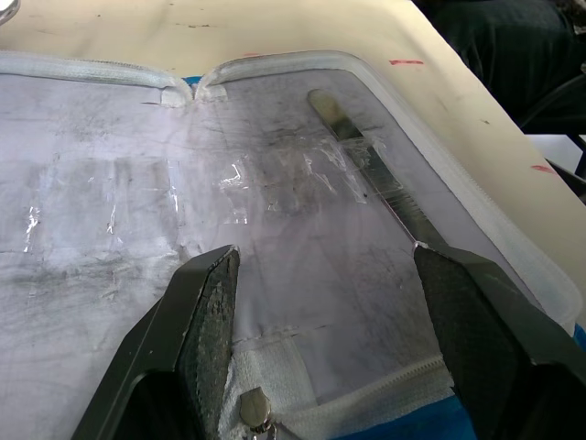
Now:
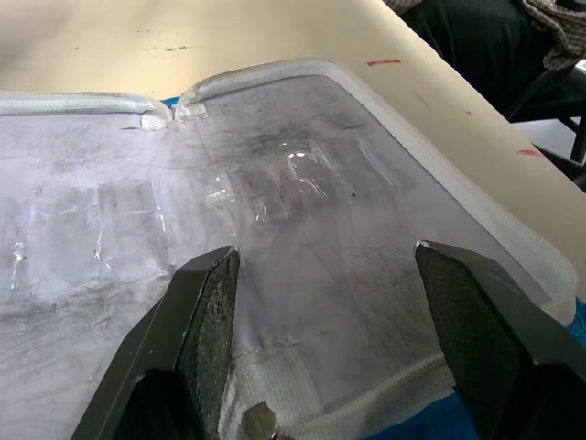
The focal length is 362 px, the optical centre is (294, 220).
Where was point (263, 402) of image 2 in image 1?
[258, 388]
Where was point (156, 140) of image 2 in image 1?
[174, 118]
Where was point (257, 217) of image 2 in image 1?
[269, 207]
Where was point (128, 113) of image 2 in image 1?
[149, 87]
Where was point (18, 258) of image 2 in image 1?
[33, 223]
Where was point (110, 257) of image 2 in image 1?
[122, 231]
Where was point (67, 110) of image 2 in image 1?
[88, 78]
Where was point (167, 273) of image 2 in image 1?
[175, 253]
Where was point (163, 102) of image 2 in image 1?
[184, 79]
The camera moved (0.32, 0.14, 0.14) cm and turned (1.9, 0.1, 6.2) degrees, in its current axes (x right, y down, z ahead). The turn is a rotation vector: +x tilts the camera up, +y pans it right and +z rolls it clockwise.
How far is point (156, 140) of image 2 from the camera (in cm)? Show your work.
Match in image 1: (174, 118)
Lens distortion: small
Without the rotation = (174, 118) rotated by (-1.9, -0.1, -6.2) degrees = (165, 144)
Disparity in x = 165 - 156 = 9 px, too small to triangulate
Estimated depth ≈ 14.0 cm
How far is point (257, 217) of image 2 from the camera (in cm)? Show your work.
Match in image 1: (269, 207)
Lens distortion: small
Without the rotation = (269, 207) rotated by (-1.9, -0.1, -6.2) degrees = (268, 222)
Disparity in x = 268 - 257 = 11 px
Pixels from centre = 268 - 294 = -26 px
Depth = (focal length · move right - pixels from centre · move ahead) / disparity = (362 · 0.32 - (-26) · 0.14) / 11 = (115.84 - (-3.64)) / 11 = 119.48 / 11 = 10.9 cm
